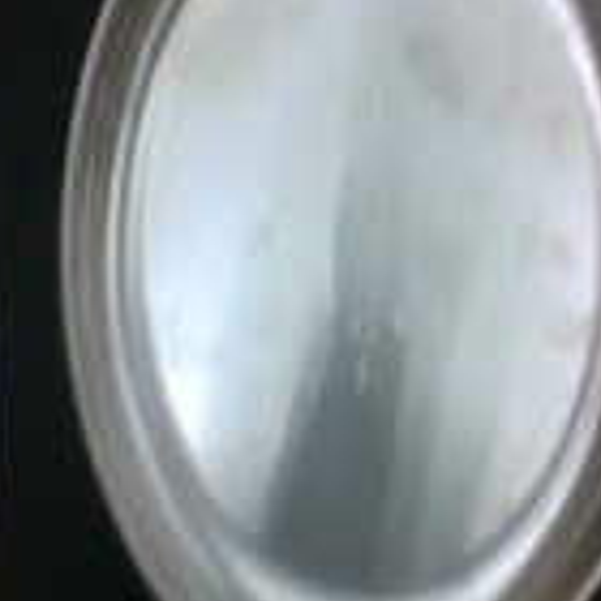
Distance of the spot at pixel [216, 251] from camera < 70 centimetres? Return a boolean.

true

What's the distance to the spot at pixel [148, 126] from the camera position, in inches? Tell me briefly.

The distance from the camera to the spot at pixel [148, 126] is 11.5 inches.

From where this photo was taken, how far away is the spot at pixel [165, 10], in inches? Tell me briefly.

The spot at pixel [165, 10] lies at roughly 11.4 inches from the camera.

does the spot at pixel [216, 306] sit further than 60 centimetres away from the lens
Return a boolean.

false

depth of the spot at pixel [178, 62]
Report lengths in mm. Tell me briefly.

The camera sees the spot at pixel [178, 62] at a depth of 291 millimetres.

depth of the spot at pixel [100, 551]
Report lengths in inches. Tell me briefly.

The spot at pixel [100, 551] appears at a camera distance of 11.4 inches.

